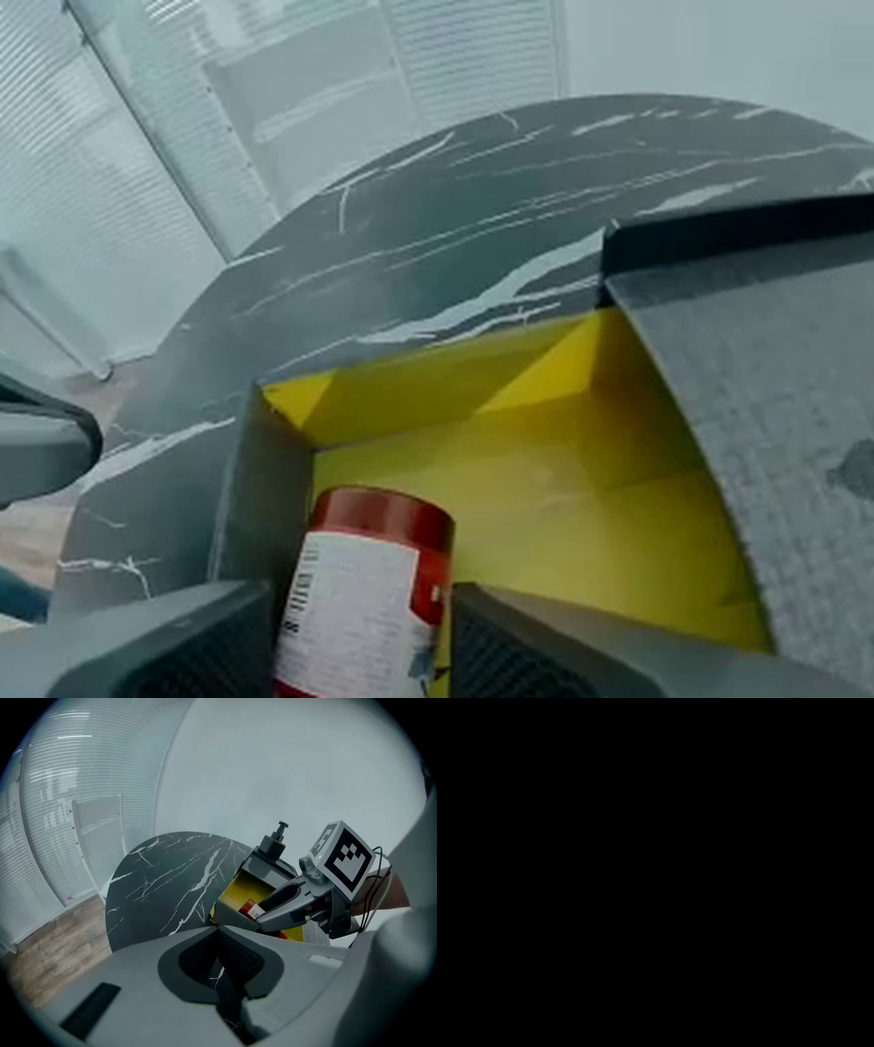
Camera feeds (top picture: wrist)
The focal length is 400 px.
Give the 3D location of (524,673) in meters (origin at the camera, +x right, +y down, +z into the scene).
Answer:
(0.018, 0.058, 0.059)

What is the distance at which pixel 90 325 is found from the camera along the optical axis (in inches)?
52.67

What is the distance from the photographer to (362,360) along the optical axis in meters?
0.206

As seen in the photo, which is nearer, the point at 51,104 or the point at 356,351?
the point at 356,351

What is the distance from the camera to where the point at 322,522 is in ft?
0.320

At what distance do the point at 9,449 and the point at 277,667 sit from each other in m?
0.103

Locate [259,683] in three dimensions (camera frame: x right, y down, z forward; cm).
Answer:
(-4.0, 8.1, 7.0)

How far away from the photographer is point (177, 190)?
103.1 cm

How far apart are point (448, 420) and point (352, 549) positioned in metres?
0.079

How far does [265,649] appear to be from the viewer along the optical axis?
0.075m

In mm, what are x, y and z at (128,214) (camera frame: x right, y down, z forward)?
(-991, -471, 1043)

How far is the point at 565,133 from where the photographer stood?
1.152 ft

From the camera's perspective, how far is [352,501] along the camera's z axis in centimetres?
9.9

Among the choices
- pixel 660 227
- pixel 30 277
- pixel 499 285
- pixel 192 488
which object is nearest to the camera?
pixel 660 227

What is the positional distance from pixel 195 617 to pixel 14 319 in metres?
2.139

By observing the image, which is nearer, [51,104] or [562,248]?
[562,248]

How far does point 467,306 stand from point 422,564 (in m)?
0.148

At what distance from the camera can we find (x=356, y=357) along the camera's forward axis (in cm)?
20.8

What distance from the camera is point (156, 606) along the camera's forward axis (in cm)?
5.5

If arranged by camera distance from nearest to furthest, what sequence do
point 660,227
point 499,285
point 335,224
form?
point 660,227, point 499,285, point 335,224

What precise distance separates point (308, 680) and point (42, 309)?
2031mm

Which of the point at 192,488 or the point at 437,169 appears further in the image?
the point at 437,169

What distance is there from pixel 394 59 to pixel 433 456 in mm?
774
